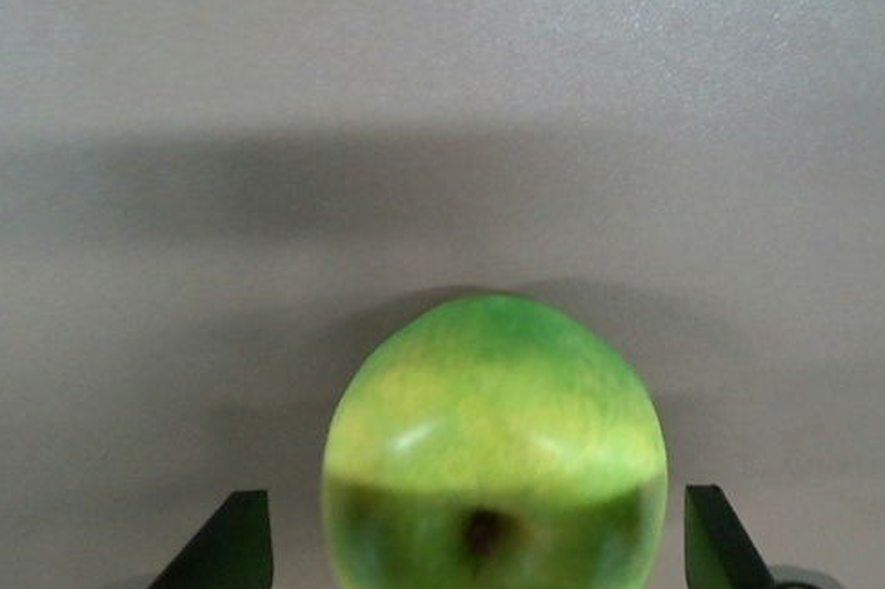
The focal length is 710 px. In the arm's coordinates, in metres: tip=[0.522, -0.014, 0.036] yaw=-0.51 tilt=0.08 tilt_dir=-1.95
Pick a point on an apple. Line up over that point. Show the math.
Apple: at (493, 468)
Where the gripper would land: (477, 500)
Offset right in the picture ≈ 0.004 m
Offset up in the picture ≈ 0.021 m
Picture right, in the arm's axes = (cos(yaw), sin(yaw)) = (cos(-0.51), sin(-0.51)) = (0.873, -0.488)
Picture up, in the arm's axes = (-sin(yaw), cos(yaw)) = (0.488, 0.873)
Move = offset right × picture right + offset up × picture up = 0.004 × (0.873, -0.488) + 0.021 × (0.488, 0.873) = (0.014, 0.016) m
New position = tip + move = (0.522, -0.014) + (0.014, 0.016) = (0.536, 0.002) m
Distance to move = √(0.014² + 0.016²) = 0.021 m
Lined up already (within 0.02 m)? 0.021 ≥ 0.02, so no
